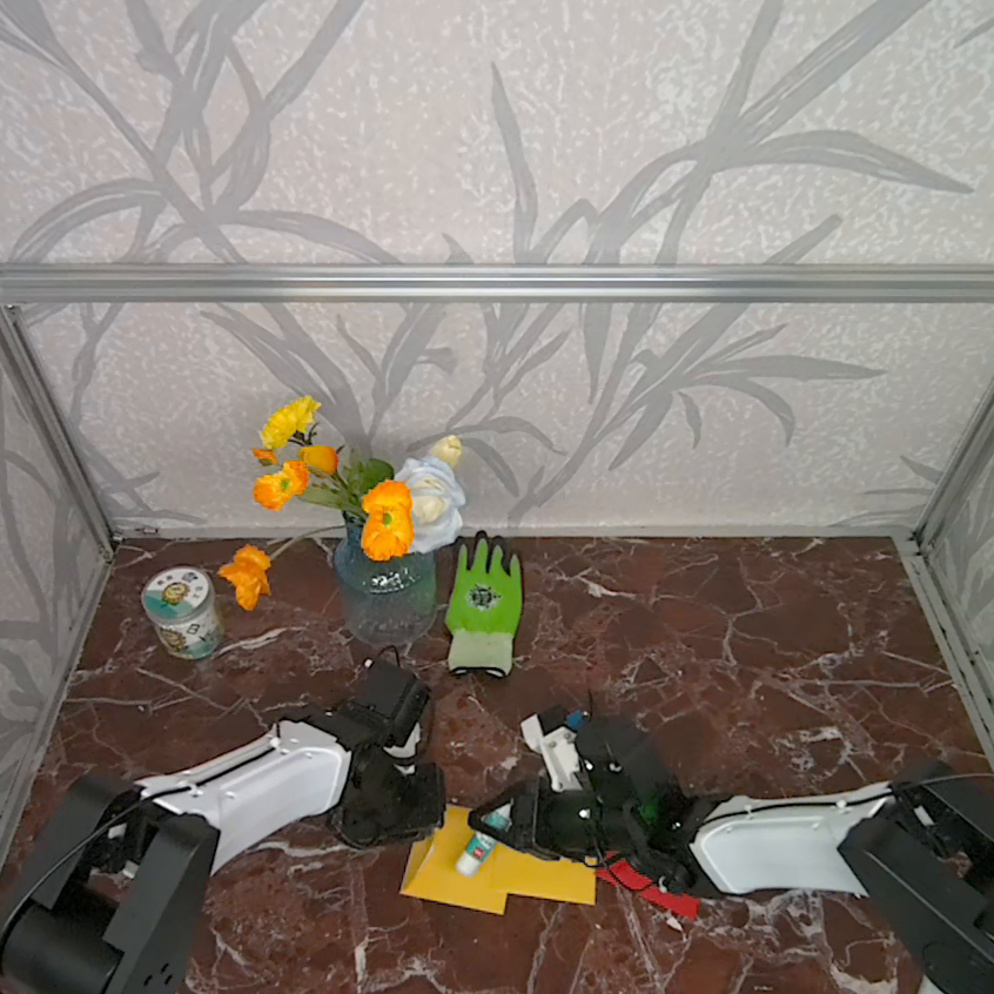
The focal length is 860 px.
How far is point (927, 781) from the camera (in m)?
0.529
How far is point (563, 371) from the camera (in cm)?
107.6
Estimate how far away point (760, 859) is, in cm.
62.8
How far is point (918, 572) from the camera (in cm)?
122.4
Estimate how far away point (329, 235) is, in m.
0.937
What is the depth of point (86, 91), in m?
0.828
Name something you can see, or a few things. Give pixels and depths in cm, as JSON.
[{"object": "small printed tin can", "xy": [185, 612], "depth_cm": 104.8}, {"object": "blue glass vase", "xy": [398, 597], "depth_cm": 103.4}, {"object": "green work glove", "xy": [483, 612], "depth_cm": 113.8}, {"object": "orange yellow artificial flowers", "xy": [415, 506], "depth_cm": 79.7}]
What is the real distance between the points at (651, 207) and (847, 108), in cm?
20.3
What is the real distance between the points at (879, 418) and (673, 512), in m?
0.292
